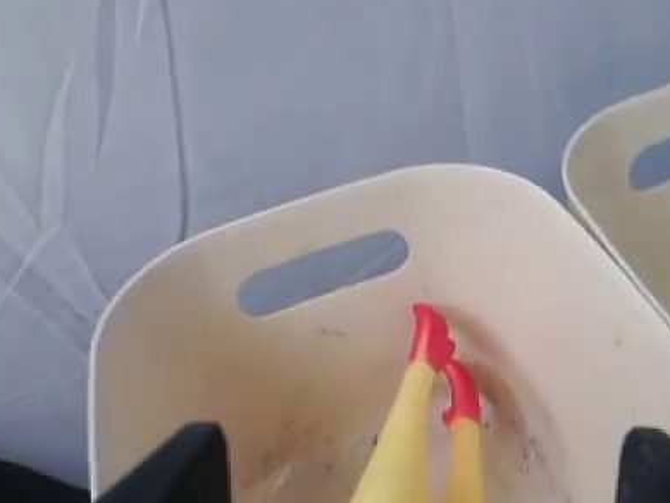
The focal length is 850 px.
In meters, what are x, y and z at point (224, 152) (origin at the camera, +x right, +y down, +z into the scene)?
(-0.061, -0.056, 0.485)

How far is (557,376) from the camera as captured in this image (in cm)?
35.0

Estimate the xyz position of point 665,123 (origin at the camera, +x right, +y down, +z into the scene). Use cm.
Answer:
(14.8, -5.8, 36.9)

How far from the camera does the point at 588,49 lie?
0.509 meters

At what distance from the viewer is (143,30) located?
0.431 meters

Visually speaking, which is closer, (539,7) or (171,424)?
(171,424)

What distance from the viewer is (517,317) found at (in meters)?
0.361

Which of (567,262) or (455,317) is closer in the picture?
(567,262)

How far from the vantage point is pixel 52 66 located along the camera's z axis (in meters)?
0.432

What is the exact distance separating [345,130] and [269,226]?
0.539 ft

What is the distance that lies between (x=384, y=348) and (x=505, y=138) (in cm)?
19.7

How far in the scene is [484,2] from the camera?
470 millimetres

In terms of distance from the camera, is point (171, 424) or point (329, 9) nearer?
point (171, 424)

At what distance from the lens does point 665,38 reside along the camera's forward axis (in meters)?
0.519

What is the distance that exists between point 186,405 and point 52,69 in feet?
0.640

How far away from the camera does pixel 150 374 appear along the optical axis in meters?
0.319

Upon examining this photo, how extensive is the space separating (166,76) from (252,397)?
17.5 centimetres

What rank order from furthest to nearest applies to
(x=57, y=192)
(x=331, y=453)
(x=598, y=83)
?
(x=598, y=83) > (x=57, y=192) > (x=331, y=453)

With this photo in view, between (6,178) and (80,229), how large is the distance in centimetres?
5.0

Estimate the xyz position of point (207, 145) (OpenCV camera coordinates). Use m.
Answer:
(-0.070, -0.059, 0.480)

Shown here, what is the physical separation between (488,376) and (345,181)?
166mm

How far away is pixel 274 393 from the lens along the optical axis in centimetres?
39.2

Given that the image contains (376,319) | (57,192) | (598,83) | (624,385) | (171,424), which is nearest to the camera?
(624,385)
